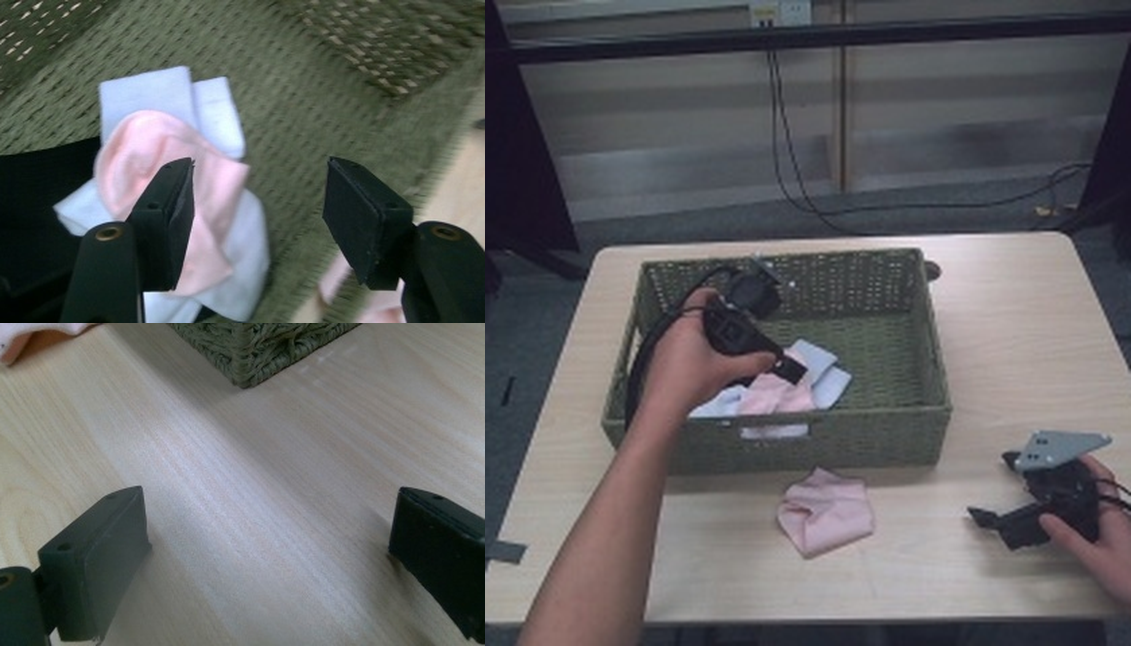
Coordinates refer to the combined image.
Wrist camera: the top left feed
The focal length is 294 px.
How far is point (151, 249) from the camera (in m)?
0.071
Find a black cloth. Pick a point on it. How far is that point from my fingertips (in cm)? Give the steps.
Where the fingertips would meet: at (257, 181), depth ≈ 11.4 cm
Black cloth: at (32, 185), depth ≈ 20.2 cm
Forward = object depth - fingertip depth = 20.2 - 11.4 = 8.8 cm
Right of the fingertips ≈ -14.8 cm
Down from the fingertips ≈ 0.9 cm
Distance = √(forward² + right² + down²) = √(8.8² + (-14.8)² + 0.9²) = 17.2 cm
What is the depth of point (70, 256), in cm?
19.0
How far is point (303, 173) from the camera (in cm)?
23.9
